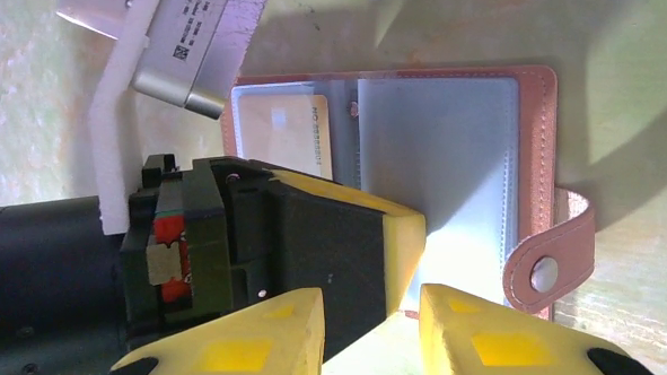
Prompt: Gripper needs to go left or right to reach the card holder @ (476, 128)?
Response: Measured against the claw, the card holder @ (476, 128) lies right.

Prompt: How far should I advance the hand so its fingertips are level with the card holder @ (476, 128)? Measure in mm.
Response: The axial distance from the jaws to the card holder @ (476, 128) is 69 mm.

